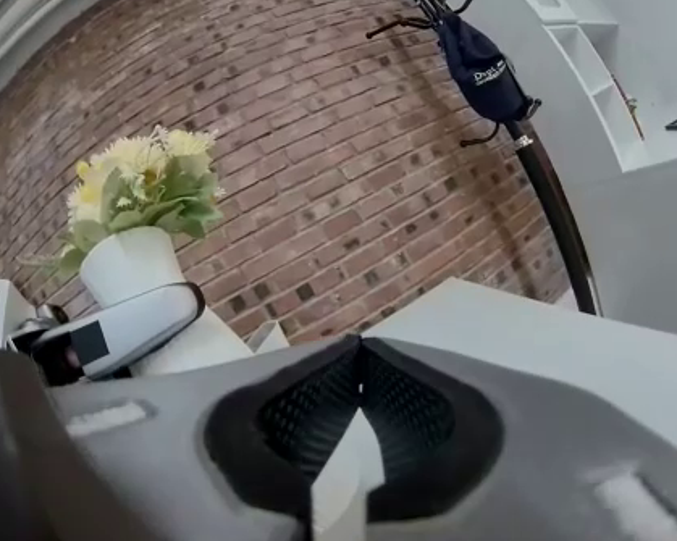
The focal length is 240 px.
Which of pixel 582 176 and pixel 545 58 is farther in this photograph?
pixel 582 176

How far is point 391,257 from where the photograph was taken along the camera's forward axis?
0.709m

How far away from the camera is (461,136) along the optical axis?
0.682 meters

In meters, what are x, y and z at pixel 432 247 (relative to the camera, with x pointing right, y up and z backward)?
(0.287, 0.064, -0.717)

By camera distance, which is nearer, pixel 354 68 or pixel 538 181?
pixel 538 181

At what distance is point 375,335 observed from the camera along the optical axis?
0.643 metres

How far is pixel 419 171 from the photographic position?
0.685m

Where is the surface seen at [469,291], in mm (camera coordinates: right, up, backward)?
(318, -61, -560)

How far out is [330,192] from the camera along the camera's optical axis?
26.43 inches

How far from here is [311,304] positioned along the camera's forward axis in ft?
2.315

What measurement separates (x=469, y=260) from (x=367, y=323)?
1.256 ft

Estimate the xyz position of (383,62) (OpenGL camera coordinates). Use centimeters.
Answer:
(14.7, 69.8, -62.9)

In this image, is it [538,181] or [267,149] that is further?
[267,149]

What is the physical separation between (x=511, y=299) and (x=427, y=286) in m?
0.309

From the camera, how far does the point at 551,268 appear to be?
0.776 meters

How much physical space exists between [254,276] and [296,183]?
0.291 m

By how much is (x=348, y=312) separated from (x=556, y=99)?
95.3 centimetres

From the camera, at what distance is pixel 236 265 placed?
675mm

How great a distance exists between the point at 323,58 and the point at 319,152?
345mm

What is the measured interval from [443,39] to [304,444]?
73.5cm

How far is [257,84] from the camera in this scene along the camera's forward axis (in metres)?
0.608
